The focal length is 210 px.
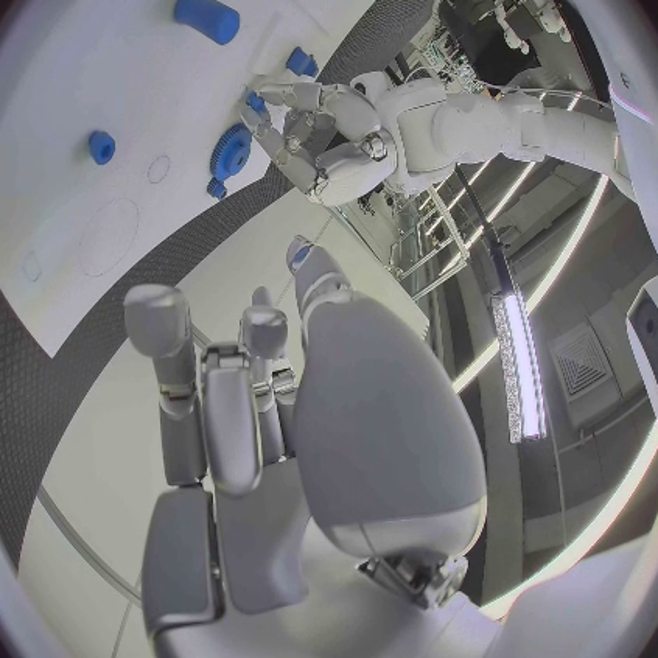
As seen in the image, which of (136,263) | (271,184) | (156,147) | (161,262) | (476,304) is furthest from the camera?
(476,304)

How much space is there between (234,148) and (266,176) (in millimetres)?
219

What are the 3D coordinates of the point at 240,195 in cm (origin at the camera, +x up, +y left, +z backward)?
(20.2, 16.5, -34.3)

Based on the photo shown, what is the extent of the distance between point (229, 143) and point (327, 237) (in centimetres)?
93.0

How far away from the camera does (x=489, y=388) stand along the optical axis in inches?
61.29

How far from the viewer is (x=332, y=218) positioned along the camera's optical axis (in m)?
1.082

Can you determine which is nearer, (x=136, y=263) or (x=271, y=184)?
(x=136, y=263)

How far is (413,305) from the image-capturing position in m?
1.273

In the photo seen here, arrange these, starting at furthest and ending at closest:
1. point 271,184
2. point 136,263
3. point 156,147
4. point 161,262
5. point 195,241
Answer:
point 271,184 → point 195,241 → point 161,262 → point 136,263 → point 156,147

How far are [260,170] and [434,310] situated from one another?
239.8 cm

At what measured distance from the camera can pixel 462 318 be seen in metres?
2.125

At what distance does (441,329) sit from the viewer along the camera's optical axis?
7.420 ft

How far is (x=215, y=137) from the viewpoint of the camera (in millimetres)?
166

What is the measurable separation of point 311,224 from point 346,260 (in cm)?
23.8

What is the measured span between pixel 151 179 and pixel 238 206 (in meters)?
0.265

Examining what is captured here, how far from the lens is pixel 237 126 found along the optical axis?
18.0 centimetres

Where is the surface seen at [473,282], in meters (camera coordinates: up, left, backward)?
(0.448, -1.740, -2.162)

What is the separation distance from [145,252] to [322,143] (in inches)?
22.77

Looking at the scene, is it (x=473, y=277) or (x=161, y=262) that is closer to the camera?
(x=161, y=262)

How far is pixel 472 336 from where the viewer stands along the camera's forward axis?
6.445 ft

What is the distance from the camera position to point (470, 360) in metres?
1.886

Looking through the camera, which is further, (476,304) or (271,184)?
(476,304)

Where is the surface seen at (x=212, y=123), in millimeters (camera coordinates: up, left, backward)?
(160, 112, -147)
